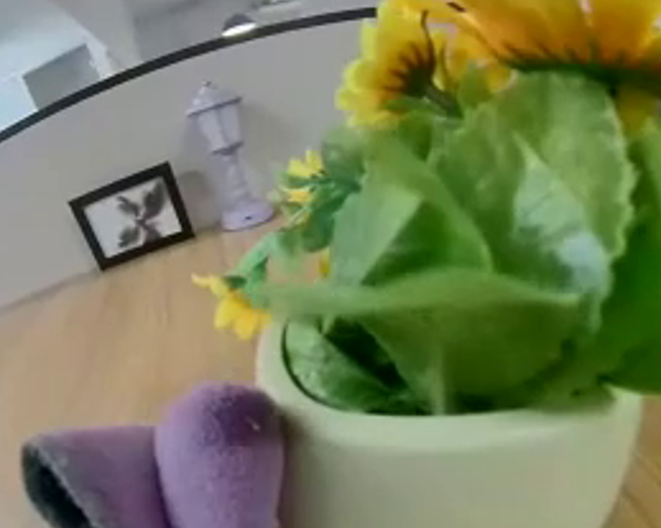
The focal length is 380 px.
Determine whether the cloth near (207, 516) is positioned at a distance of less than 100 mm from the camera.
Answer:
Yes
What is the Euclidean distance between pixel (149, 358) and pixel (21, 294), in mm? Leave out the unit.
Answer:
424
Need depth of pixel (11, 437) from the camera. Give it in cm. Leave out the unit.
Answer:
19.3
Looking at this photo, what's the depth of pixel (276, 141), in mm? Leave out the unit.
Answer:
574
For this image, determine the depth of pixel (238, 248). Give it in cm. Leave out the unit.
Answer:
45.7
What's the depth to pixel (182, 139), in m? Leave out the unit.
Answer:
0.530
